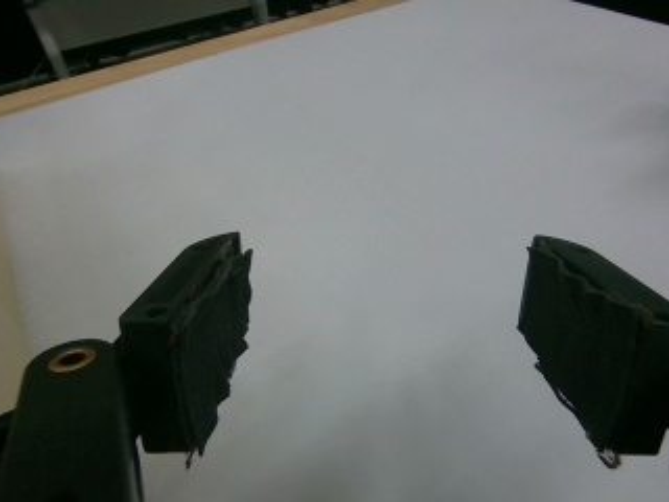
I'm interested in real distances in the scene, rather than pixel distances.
**Question:** How much distance lies between pixel (511,302) and pixel (667,377), point to point?
**Answer:** 15.3 cm

**Question:** How far does the camera sit from pixel (65,111)?
**Answer:** 37.9 cm

**Question:** How far is pixel (373,26) from me, looking through this camera?
**Answer:** 49.8 cm

**Question:** Now determine: pixel (667,377) or pixel (28,325), which is farther from the camera?
**Answer:** pixel (28,325)

**Question:** Camera distance of pixel (511,302)?
**Answer:** 21.9 cm

**Question:** Say the depth of pixel (21,318).
**Answer:** 22.3 cm

